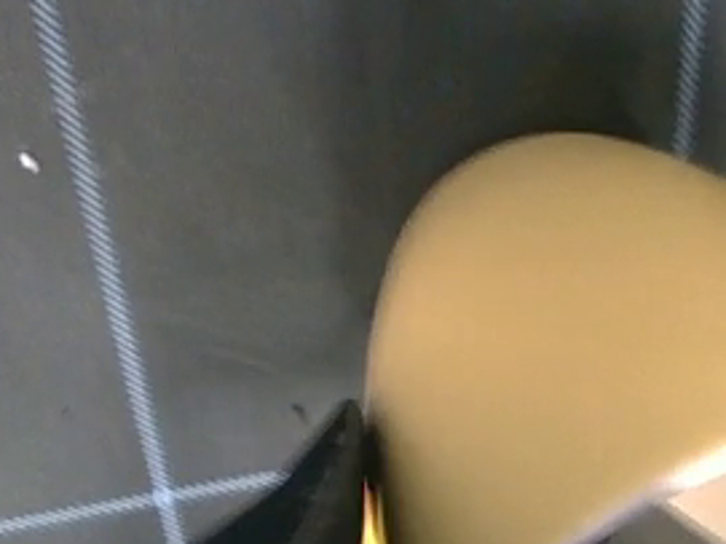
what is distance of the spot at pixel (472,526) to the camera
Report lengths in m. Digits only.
0.106
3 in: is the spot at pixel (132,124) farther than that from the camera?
yep
